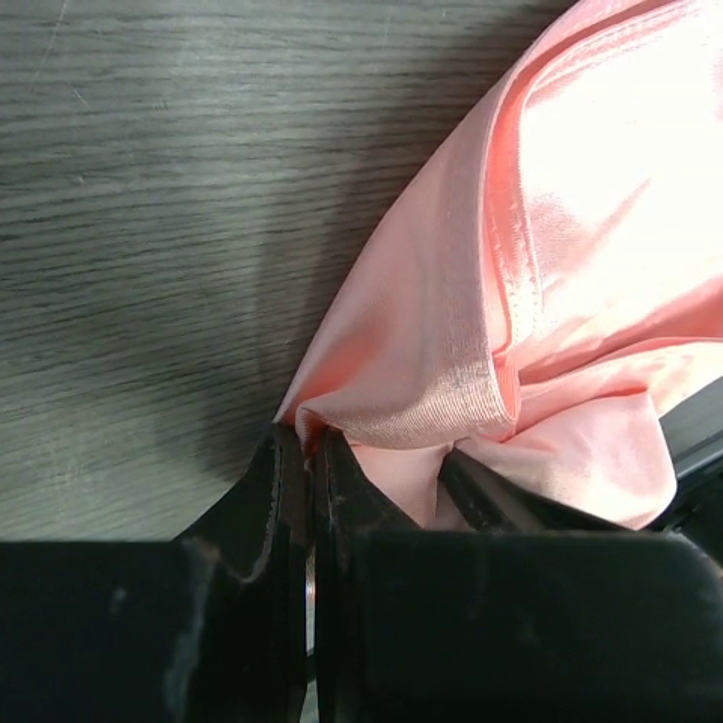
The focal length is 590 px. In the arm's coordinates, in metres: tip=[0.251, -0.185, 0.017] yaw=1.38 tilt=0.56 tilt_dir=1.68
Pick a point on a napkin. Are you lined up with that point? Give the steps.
Napkin: pixel (591, 198)
Where the gripper would land: (294, 420)
Gap right in the image ≈ 0.093 m
Gap up in the image ≈ 0.040 m
Image right, in the arm's axes = (cos(yaw), sin(yaw)) = (cos(1.38), sin(1.38)) = (0.190, 0.982)
Image up, in the arm's axes = (-sin(yaw), cos(yaw)) = (-0.982, 0.190)
Move = gap right * image right + gap up * image up = 0.093 * (0.190, 0.982) + 0.040 * (-0.982, 0.190) = (-0.022, 0.099) m
Target = tip + move = (0.251, -0.185) + (-0.022, 0.099) = (0.229, -0.086) m
Length of the move = sqrt((-0.022)^2 + 0.099^2) = 0.101 m
Lined up (within 0.02 m)? 0.101 >= 0.02, so no
